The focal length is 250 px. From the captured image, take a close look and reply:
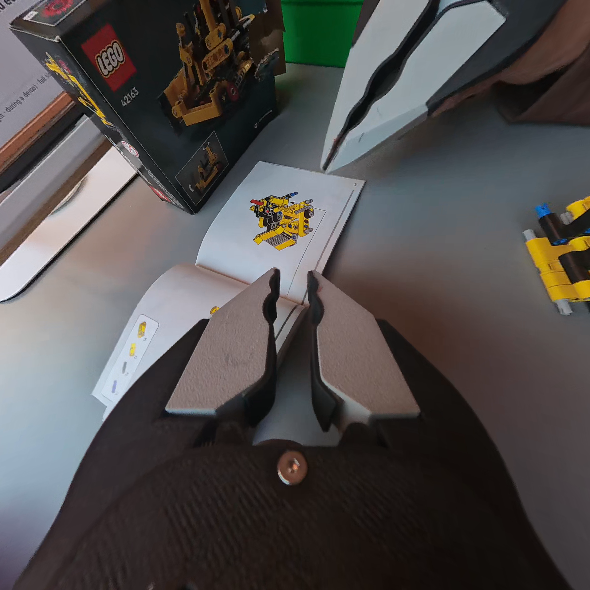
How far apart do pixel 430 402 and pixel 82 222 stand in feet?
1.036

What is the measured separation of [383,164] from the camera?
0.678 feet

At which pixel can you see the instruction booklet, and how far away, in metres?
[281,204], 0.205 metres

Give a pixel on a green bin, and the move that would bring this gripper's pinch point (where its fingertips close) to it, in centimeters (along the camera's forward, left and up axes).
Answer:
(319,35), offset (9.7, -2.5, 24.7)

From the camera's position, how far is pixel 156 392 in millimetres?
68

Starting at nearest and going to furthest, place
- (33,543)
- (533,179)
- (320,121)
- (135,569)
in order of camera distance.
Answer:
1. (135,569)
2. (33,543)
3. (533,179)
4. (320,121)

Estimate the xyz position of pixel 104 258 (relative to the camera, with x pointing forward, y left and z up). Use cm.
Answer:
(22.2, 17.1, 3.3)

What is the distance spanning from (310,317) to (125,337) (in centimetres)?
12.0

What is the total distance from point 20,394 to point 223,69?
28.6 cm

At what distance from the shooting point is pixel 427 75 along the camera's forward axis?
0.418ft

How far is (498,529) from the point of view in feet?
0.142

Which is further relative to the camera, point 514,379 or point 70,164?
point 70,164

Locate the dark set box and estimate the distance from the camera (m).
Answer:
(166, 96), 0.159 m

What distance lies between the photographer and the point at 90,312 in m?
0.202

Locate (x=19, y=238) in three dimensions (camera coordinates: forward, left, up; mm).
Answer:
(165, 184, 37)

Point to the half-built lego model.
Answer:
(562,252)

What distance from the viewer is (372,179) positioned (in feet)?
0.666

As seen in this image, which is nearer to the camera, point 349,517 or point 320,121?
point 349,517

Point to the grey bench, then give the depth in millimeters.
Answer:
[431, 255], 169 millimeters

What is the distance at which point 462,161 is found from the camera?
7.63 inches

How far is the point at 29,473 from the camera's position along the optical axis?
161 mm

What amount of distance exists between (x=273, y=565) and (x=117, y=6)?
0.717 ft
